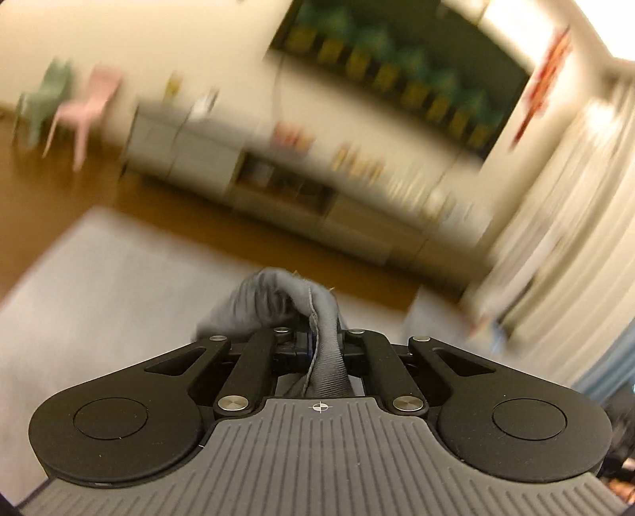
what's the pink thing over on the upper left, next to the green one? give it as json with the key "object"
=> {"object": "chair"}
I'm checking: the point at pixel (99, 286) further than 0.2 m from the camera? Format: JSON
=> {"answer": true}
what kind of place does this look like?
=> a living room
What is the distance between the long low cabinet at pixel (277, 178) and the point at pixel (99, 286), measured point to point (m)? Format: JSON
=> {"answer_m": 1.42}
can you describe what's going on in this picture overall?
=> a black and grey gripper is holding a piece of grey fabric up close to the camera. behind it is a blurry, tilted room with a long low cabinet, a big screen on the wall, two small chairs and pale curtains. there's a wood-toned floor with a large pale area in front of the cabinet.
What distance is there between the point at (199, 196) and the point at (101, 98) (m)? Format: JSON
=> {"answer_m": 1.17}
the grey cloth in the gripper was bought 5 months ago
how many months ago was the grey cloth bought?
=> 5 months ago
